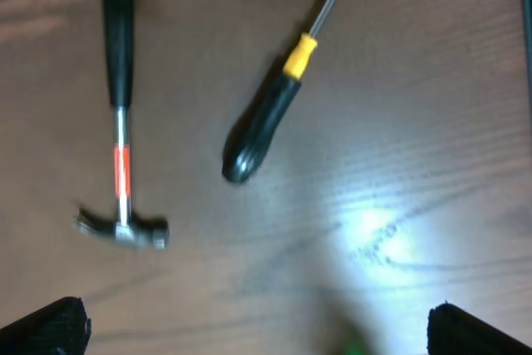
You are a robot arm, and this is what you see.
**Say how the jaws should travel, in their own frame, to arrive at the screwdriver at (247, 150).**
8 millimetres to the left, 0 millimetres up, 140 millimetres forward.

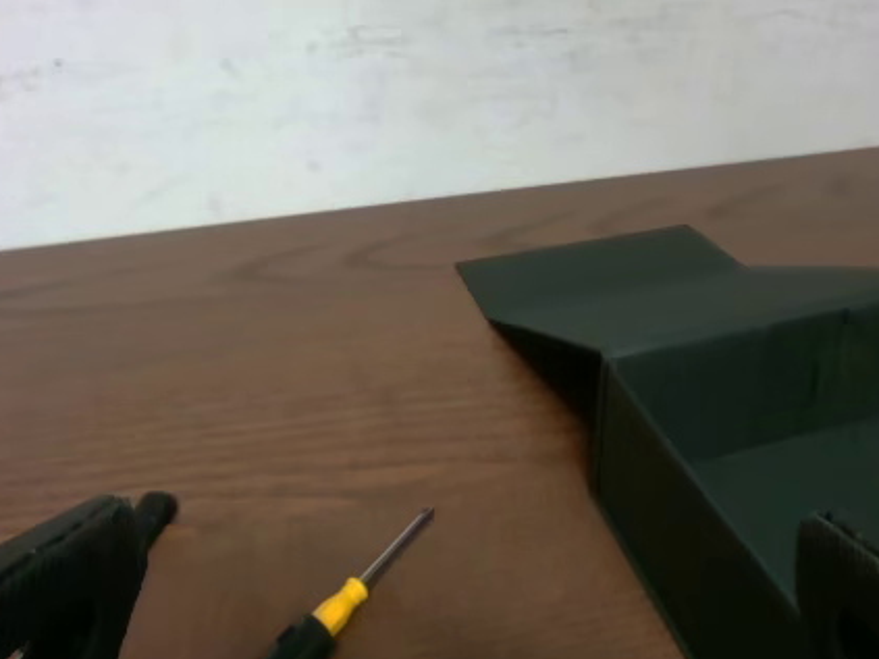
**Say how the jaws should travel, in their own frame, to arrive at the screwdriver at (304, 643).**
62 millimetres to the left, 151 millimetres down, 97 millimetres forward.

